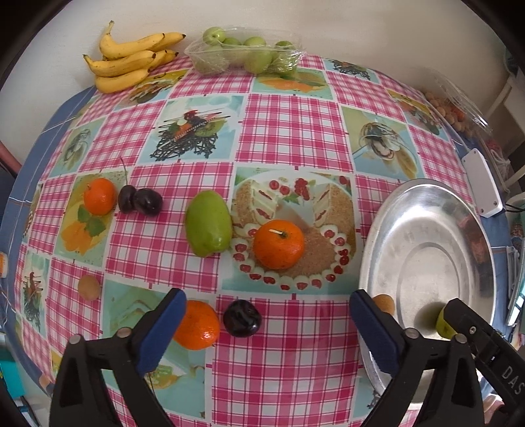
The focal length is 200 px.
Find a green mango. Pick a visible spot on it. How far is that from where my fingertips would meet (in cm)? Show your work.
Where the fingertips would meet: pixel (265, 283), depth ≈ 13.1 cm
Green mango: pixel (208, 226), depth ≈ 13.6 cm
Ahead = object depth - fingertip depth = 13.6 - 13.1 = 0.5 cm
Right of the fingertips ≈ -4.0 cm
Down from the fingertips ≈ -3.8 cm
Distance = sqrt(ahead^2 + right^2 + down^2) = sqrt(0.5^2 + (-4.0)^2 + (-3.8)^2) = 5.5 cm
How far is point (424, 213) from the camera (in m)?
0.174
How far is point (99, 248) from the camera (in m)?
0.158
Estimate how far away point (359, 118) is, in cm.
22.0
